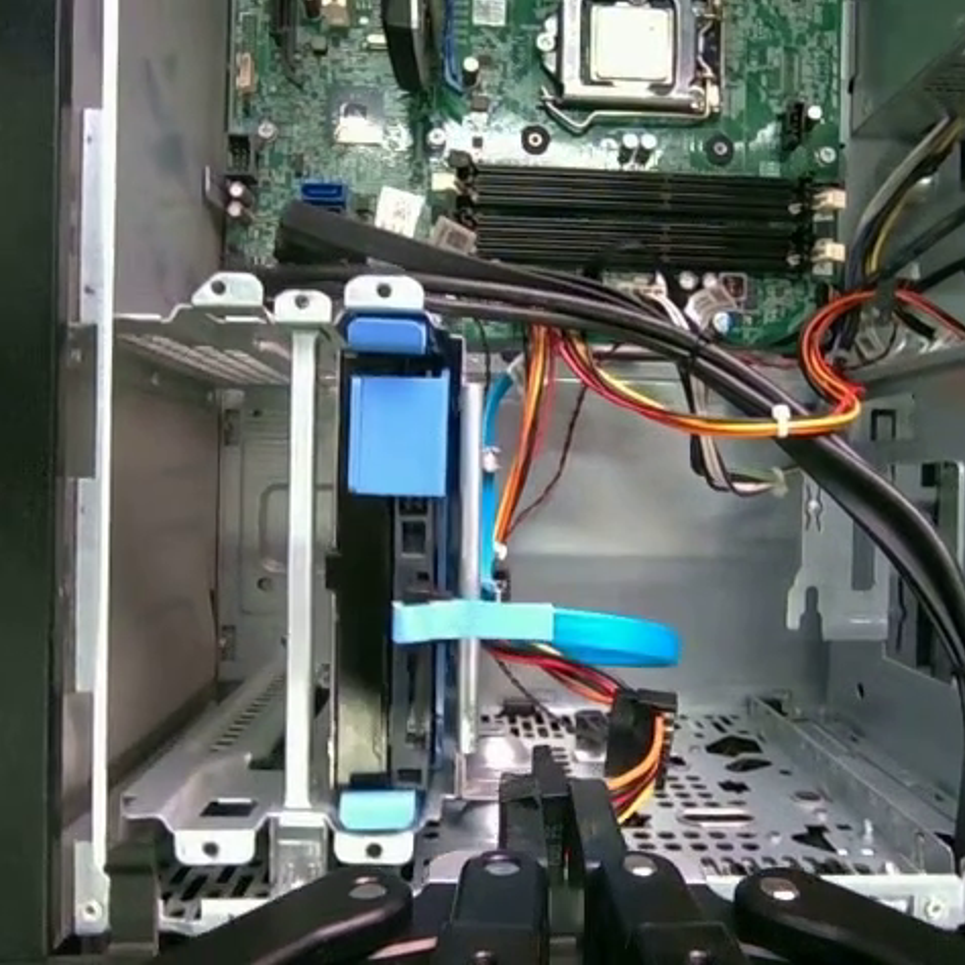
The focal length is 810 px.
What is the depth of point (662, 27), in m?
0.316
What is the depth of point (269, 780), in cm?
20.5
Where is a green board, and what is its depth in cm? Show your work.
Position in the image: (351, 129)
Edges: (231, 125), (837, 125)
Apparent size = 837 - 231 = 606 px
Actual size ~ 24.3 cm
Distance = focal length * actual size / apparent size = 810 * 24.3 / 606 = 32.5 cm
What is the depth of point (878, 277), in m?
0.310
